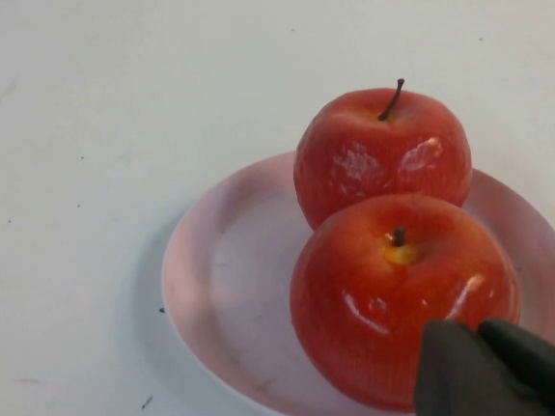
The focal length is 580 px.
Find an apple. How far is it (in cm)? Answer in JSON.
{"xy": [399, 261], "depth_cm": 20.1}
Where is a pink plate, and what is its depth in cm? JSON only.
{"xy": [234, 246], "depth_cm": 31.2}
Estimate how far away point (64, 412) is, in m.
0.251
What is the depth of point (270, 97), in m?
0.432
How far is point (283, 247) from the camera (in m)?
0.309
